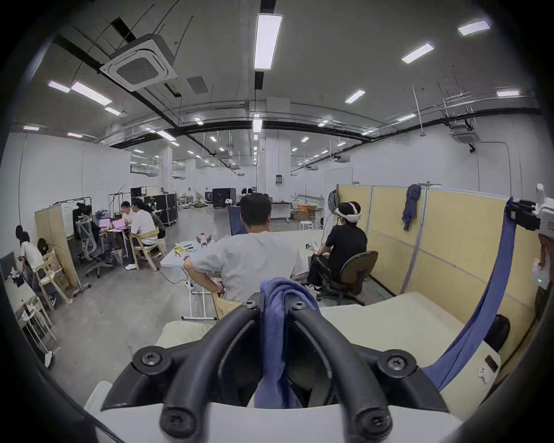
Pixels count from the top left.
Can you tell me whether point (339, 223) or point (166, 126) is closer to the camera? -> Point (339, 223)
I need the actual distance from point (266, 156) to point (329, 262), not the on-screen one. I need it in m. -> Around 5.52 m
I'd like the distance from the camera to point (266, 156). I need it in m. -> Around 6.10 m
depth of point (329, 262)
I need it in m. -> Around 1.57 m
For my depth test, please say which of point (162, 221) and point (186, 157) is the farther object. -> Point (186, 157)
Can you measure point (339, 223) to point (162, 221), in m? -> Around 6.12 m
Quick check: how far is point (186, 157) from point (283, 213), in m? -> Around 5.47 m
